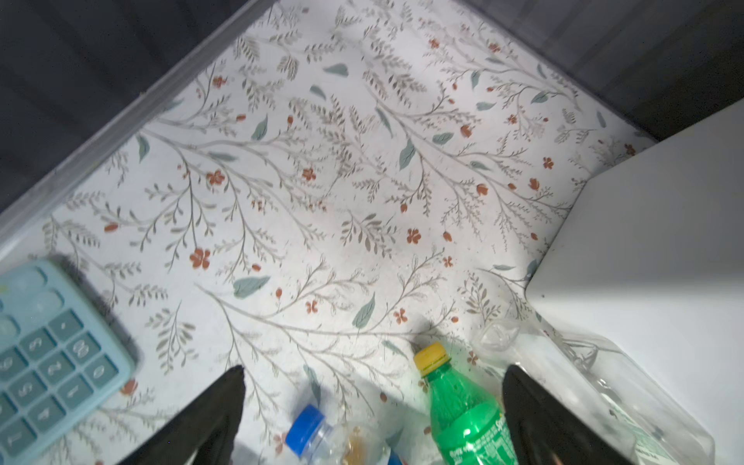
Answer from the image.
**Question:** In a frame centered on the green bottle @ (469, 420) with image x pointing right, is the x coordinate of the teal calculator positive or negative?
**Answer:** Negative

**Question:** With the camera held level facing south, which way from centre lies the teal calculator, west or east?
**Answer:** East

